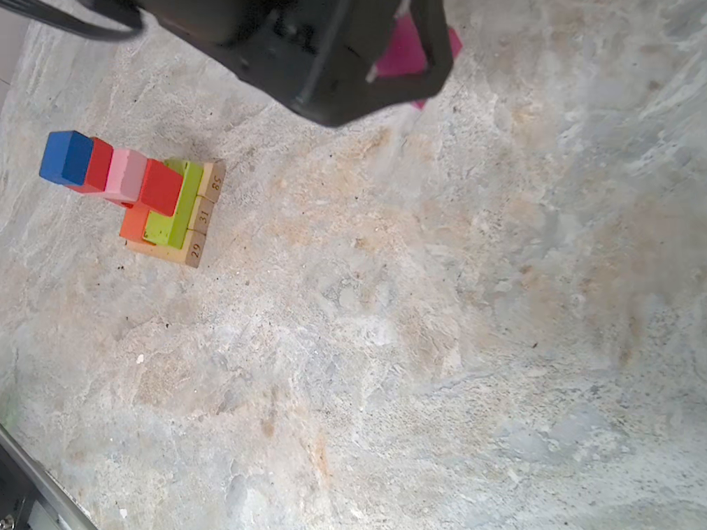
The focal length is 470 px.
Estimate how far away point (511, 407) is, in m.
0.224
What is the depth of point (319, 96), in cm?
14.3
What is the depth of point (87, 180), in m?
0.310
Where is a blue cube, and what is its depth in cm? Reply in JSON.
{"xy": [68, 148], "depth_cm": 29.8}
